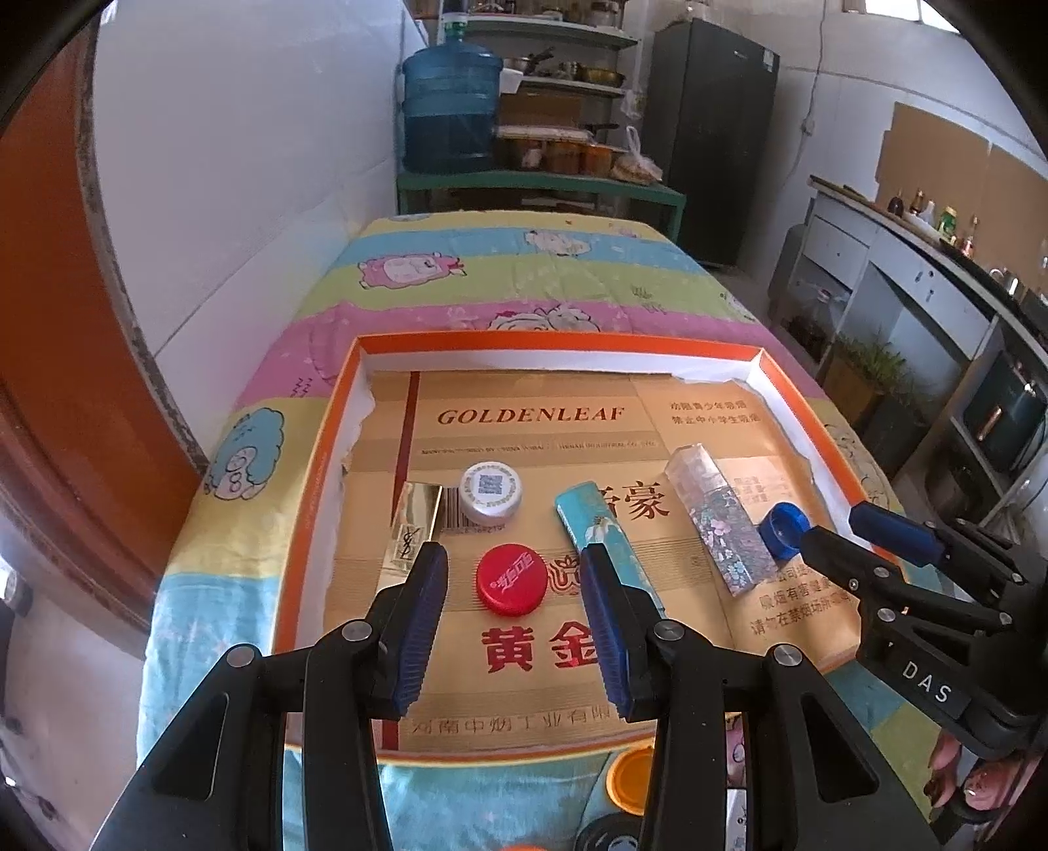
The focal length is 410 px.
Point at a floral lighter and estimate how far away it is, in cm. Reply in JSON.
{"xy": [719, 517], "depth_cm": 17.2}
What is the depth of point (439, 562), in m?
0.110
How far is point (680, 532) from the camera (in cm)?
18.8
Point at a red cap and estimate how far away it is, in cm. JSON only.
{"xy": [511, 580], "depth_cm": 15.5}
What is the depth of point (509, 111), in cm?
84.5
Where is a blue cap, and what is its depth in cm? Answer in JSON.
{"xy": [783, 527], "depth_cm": 18.3}
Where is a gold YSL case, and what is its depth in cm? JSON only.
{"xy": [413, 527], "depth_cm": 16.2}
